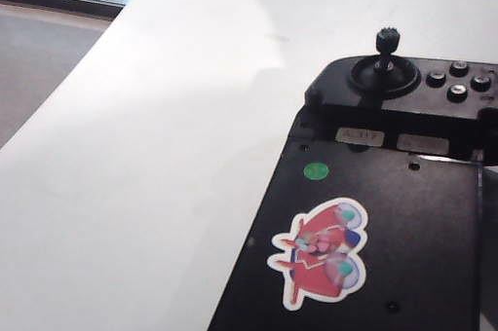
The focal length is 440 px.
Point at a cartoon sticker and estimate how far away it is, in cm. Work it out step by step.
Location: (321, 265)
Edges: (280, 271), (366, 238)
Size in the image = sqrt((366 - 280)^2 + (271 - 238)^2) = 92 px
Physical size: about 3.4 cm
Distance = focal length * physical size / size in the image = 440 * 3.4 / 92 = 16.3 cm
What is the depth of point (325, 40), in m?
0.30
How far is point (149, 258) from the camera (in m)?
0.19
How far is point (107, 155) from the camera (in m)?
0.23
